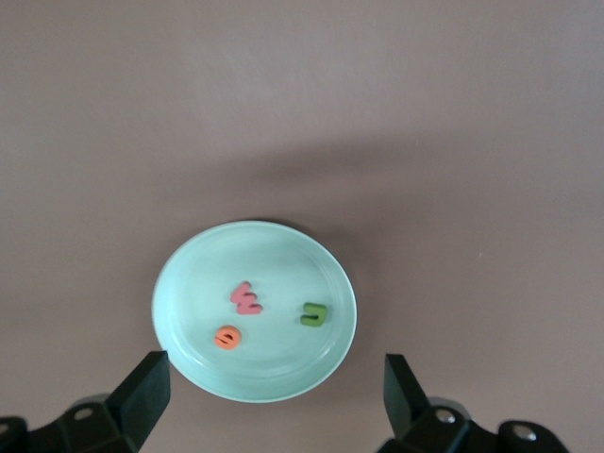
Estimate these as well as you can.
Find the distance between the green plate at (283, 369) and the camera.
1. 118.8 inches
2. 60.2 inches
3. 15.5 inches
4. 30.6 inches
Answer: 3
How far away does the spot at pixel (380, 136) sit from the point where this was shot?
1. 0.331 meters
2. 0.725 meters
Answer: 1
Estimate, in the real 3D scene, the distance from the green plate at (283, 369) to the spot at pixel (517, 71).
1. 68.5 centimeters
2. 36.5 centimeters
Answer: 2
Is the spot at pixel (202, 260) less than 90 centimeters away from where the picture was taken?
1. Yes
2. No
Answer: 1
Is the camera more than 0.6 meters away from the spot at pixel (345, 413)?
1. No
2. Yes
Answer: 1
